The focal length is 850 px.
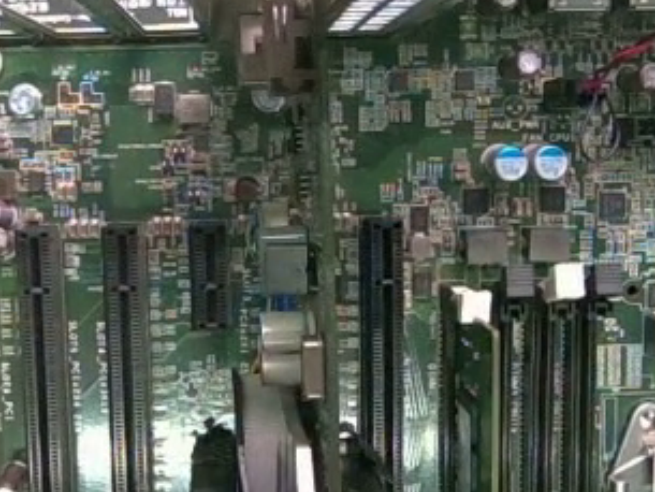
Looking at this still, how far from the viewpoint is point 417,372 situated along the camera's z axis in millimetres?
212

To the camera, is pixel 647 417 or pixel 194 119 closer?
pixel 194 119

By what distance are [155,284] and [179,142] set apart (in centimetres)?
3.5

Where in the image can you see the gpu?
(284, 366)

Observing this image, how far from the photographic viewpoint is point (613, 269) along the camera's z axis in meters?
0.200

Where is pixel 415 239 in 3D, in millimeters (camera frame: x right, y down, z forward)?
(21, -2, 208)

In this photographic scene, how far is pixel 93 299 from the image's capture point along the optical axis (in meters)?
0.202

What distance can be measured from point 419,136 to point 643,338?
7.5 centimetres

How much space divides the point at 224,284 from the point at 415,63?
7.0 cm

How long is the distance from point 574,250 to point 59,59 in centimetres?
13.3

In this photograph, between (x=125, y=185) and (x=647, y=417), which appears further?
(x=647, y=417)

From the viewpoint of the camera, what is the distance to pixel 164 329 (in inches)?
8.08

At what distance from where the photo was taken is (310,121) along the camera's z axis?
19.8cm

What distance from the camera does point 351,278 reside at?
0.206 m

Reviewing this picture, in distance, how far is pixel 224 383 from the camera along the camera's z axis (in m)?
0.209

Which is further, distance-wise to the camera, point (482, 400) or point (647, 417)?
point (647, 417)

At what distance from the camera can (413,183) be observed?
20.7 cm

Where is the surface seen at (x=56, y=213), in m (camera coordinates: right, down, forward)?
(-0.065, -0.008, 0.199)
